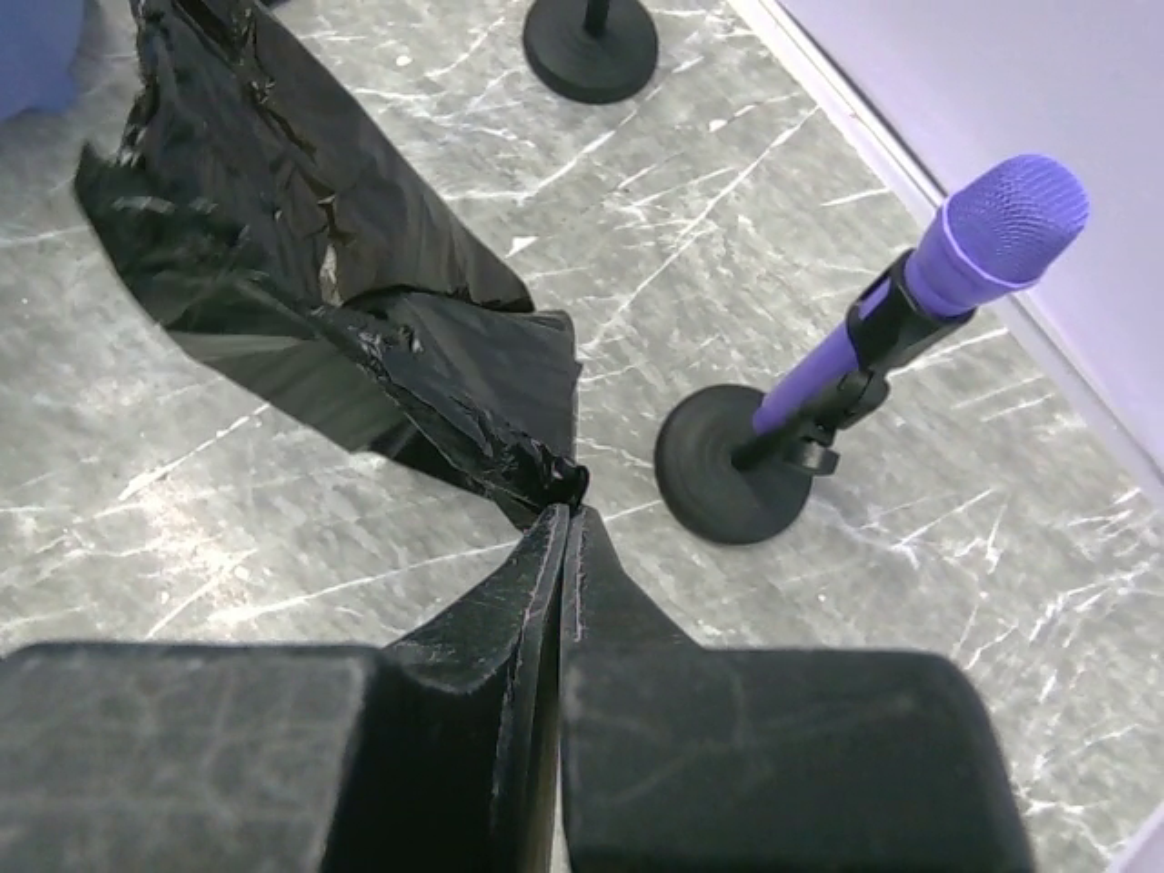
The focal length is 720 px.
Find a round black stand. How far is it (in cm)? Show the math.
Pixel: (733, 508)
Edge pixels: (685, 401), (766, 537)
Size in pixels = √((766 - 685)² + (537 - 401)²) = 158 px
True size ≈ 11.0 cm
Depth = focal length · true size / size in pixels = 720 · 11.0 / 158 = 50.1 cm
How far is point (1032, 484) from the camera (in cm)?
55.1
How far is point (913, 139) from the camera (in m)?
0.613
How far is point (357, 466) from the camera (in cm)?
47.7
